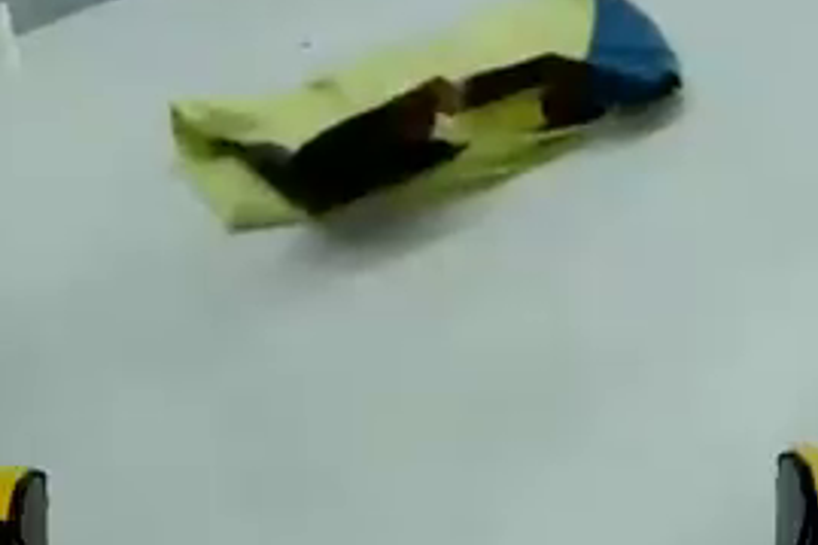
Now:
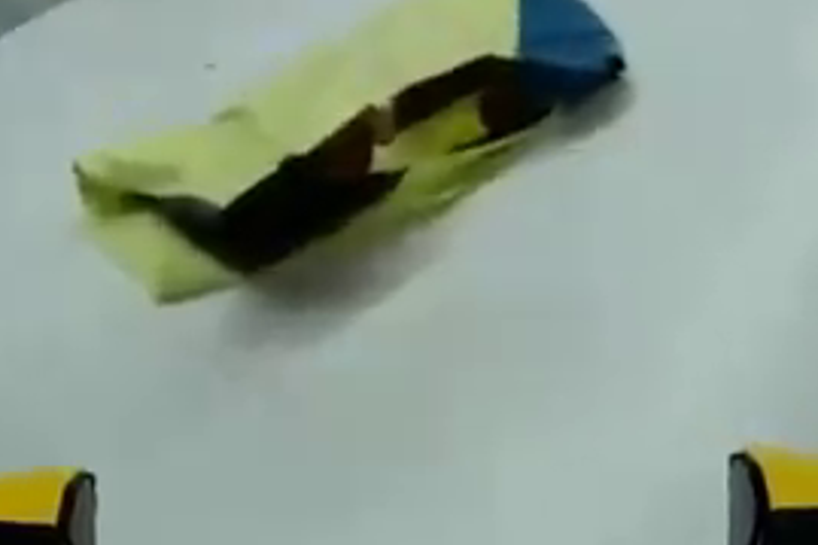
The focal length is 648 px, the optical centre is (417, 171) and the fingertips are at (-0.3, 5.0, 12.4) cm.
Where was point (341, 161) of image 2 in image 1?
[406, 123]
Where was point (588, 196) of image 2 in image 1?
[641, 192]
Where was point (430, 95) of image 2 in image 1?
[498, 84]
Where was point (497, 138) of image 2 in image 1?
[555, 128]
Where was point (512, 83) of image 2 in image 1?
[574, 83]
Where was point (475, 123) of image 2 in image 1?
[537, 112]
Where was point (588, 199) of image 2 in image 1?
[641, 194]
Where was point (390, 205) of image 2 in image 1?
[451, 172]
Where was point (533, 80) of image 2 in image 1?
[594, 83]
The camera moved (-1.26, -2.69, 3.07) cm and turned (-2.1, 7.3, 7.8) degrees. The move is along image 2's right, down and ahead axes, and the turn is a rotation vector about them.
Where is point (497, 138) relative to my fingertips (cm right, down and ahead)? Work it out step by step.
Match in image 1: (555, 128)
Lens distortion: small
Without the rotation = (555, 128) rotated by (2.1, -7.3, -7.8) degrees = (463, 93)
Parallax in y = 93 - 138 = -45 px
Pixels from centre = 93 - 171 = -78 px
Depth = (focal length × move down - pixels from centre × move ahead) / parallax = (648 × (-2.69) - (-78) × 3.07) / (-45) = (-1743.12 - (-239.46)) / (-45) = -1503.66 / (-45) = 33.4 cm
Right of the camera = (x - centre x) × depth / focal length = (497 - 417) × 33.4 / 648 = 4.1 cm
Down from the camera = (y - centre y) × depth / focal length = (138 - 171) × 33.4 / 648 = -1.7 cm
From the fingertips = (right, down, depth) - fingertips = (4.1, -1.7, 33.4) - (-0.3, 5.0, 12.4) = (4.4, -6.7, 21.0) cm
Between the fingers? no
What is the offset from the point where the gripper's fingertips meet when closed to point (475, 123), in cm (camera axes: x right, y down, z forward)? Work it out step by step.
Match in image 1: (537, 112)
Lens distortion: small
Without the rotation = (537, 112) rotated by (2.1, -7.3, -7.8) degrees = (443, 79)
Parallax in y = 79 - 123 = -44 px
Pixels from centre = 79 - 171 = -92 px
Depth = (focal length × move down - pixels from centre × move ahead) / parallax = (648 × (-2.69) - (-92) × 3.07) / (-44) = (-1743.12 - (-282.44)) / (-44) = -1460.68 / (-44) = 33.2 cm
Right of the camera = (x - centre x) × depth / focal length = (475 - 417) × 33.2 / 648 = 3.0 cm
Down from the camera = (y - centre y) × depth / focal length = (123 - 171) × 33.2 / 648 = -2.5 cm
From the fingertips = (right, down, depth) - fingertips = (3.0, -2.5, 33.2) - (-0.3, 5.0, 12.4) = (3.3, -7.5, 20.8) cm
Between the fingers? no
